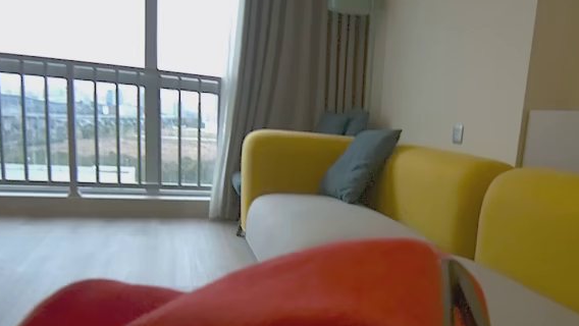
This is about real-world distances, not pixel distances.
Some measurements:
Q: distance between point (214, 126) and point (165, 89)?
It's about 0.39 metres.
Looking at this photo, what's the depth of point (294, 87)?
Estimated at 3.58 metres.
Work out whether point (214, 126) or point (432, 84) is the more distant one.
Point (214, 126) sits farther back.
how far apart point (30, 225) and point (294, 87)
~1.73 metres
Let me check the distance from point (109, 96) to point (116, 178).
About 0.54 metres apart.
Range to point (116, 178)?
Its depth is about 3.71 metres.
